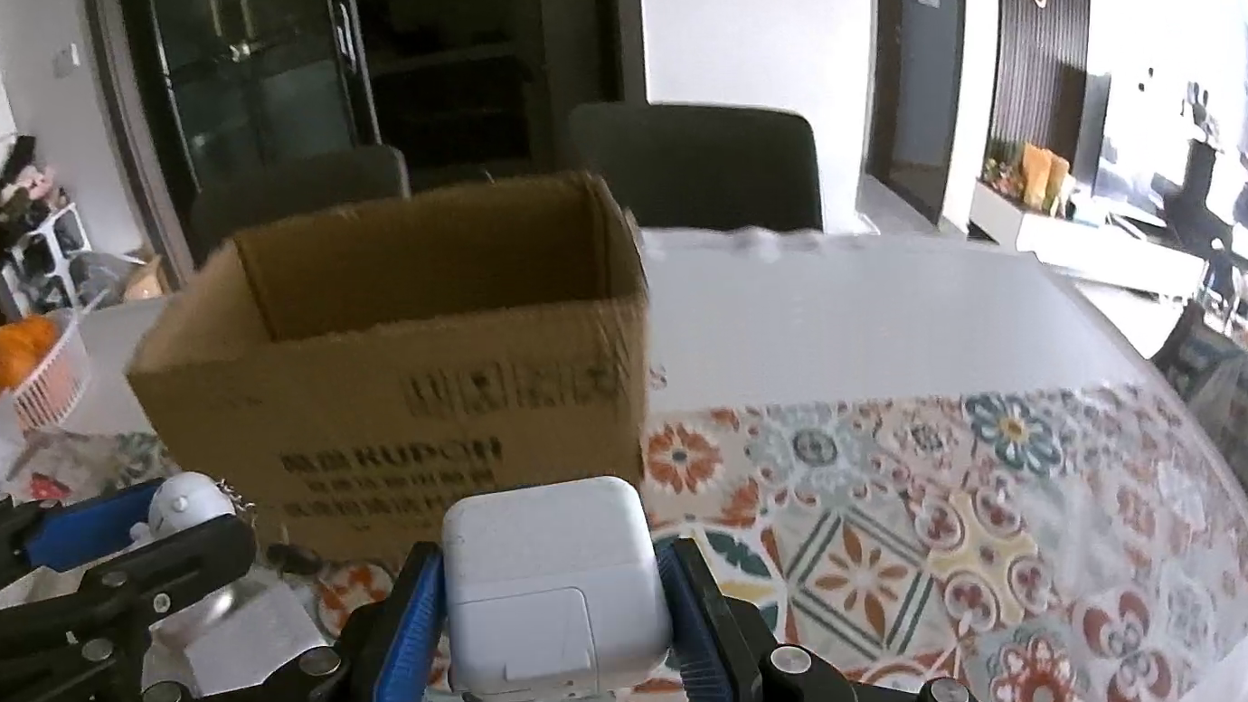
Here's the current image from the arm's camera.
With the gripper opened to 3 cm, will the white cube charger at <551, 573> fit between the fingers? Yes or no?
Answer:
No.
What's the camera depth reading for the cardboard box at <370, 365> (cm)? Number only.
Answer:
19.9
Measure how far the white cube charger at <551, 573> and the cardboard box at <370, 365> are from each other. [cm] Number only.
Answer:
12.5
